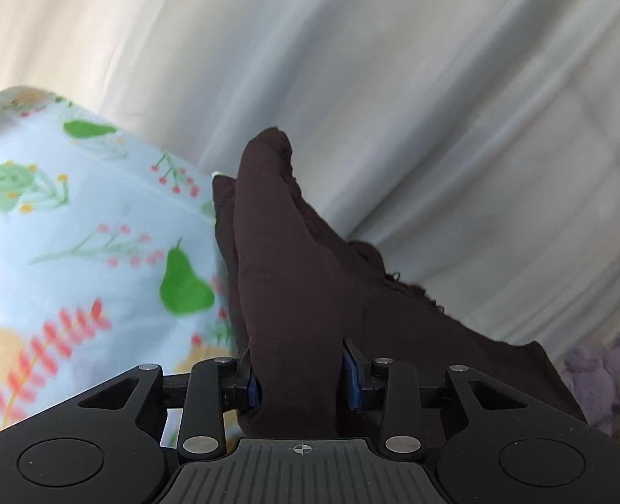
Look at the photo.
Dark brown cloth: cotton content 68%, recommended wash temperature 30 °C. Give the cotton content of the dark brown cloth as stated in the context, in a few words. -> 68% cotton
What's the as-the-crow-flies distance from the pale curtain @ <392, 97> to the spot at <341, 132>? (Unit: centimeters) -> 10.2
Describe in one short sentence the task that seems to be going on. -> The gripper seems to be picking up or handling a piece of dark cloth.
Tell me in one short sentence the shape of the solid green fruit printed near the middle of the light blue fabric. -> It is pear-shaped, with a narrow top and a rounded bottom.
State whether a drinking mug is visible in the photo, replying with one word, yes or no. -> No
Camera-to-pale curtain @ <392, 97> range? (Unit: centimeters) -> 48.7
